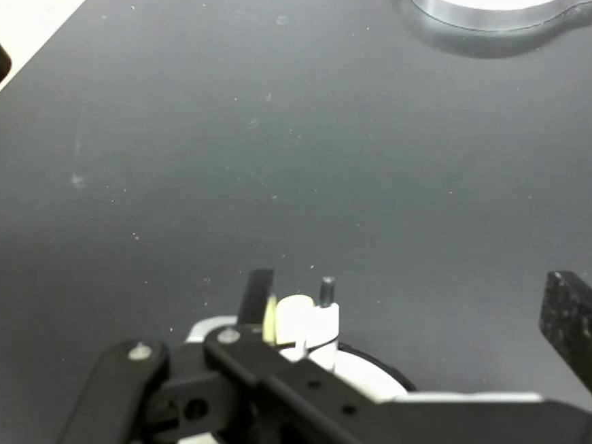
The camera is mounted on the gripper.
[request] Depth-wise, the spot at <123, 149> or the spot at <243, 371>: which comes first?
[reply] The spot at <243, 371>.
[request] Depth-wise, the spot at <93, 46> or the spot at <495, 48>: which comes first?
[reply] The spot at <495, 48>.
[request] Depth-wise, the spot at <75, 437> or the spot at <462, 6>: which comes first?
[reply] The spot at <75, 437>.
